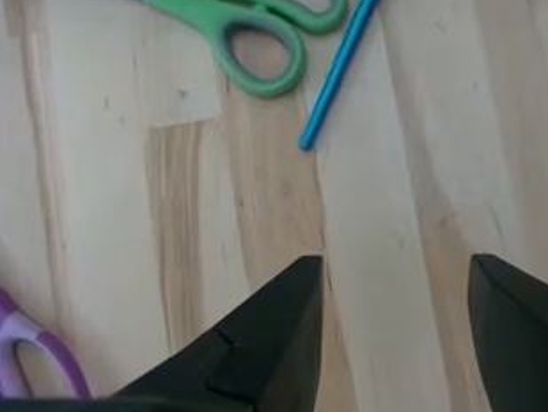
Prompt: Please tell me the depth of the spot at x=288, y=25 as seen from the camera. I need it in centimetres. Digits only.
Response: 28.2

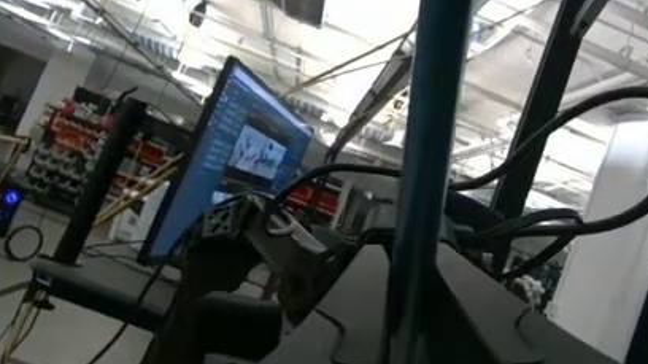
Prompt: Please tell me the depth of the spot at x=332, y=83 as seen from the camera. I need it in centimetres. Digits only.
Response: 503.3

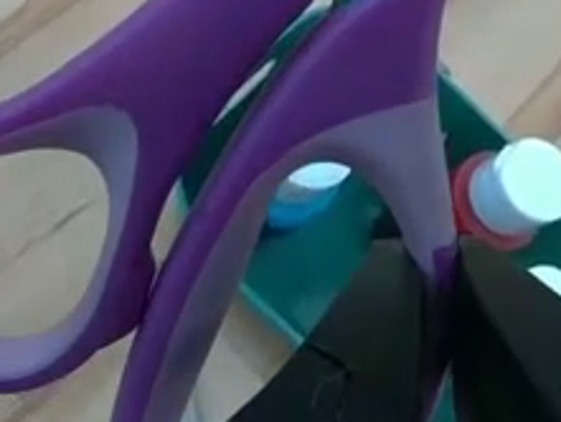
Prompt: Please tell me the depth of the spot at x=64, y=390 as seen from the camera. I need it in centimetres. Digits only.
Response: 29.7

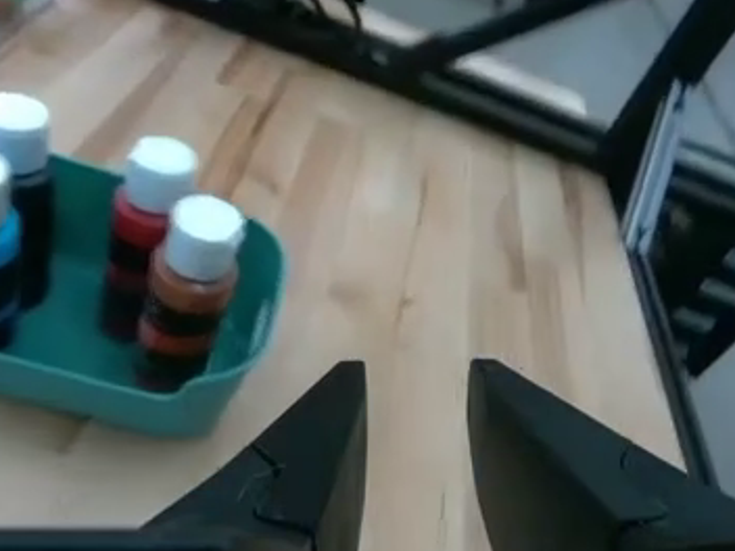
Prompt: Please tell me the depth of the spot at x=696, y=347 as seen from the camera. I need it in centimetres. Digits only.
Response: 75.3

